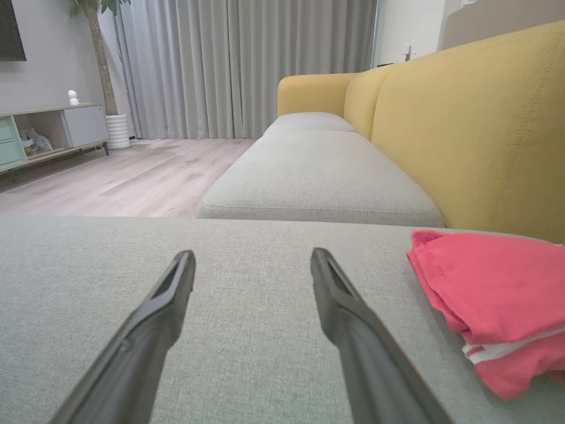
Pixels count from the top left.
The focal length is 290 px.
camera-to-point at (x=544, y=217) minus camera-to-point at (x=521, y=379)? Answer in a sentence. Relative to the point at (x=521, y=379), the point at (x=544, y=217) is further back by 355 millimeters.
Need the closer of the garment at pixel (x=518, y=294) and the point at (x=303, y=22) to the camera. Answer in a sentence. Between the garment at pixel (x=518, y=294) and the point at (x=303, y=22), the one more in the foreground is the garment at pixel (x=518, y=294).
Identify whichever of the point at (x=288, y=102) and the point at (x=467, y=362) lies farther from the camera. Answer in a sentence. Looking at the point at (x=288, y=102) and the point at (x=467, y=362), the one further back is the point at (x=288, y=102).
